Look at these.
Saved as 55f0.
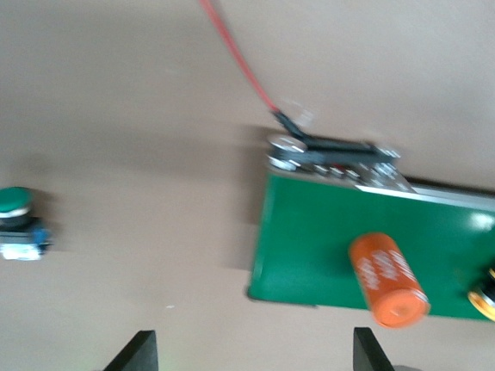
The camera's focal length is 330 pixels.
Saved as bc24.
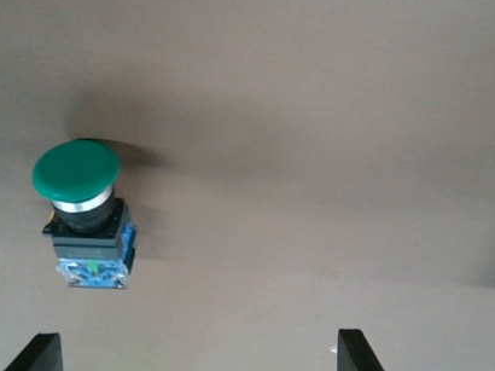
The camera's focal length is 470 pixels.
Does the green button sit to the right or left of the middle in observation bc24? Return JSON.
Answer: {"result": "left"}
